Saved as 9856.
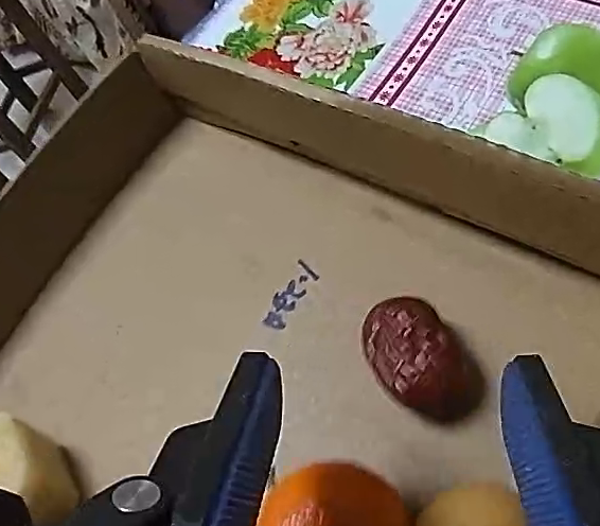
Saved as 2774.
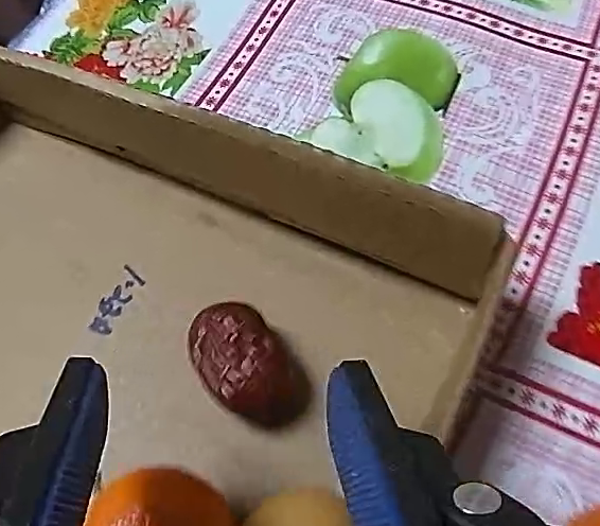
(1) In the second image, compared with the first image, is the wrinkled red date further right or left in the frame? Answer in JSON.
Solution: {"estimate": "left"}
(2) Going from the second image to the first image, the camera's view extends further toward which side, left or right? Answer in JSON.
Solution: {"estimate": "left"}
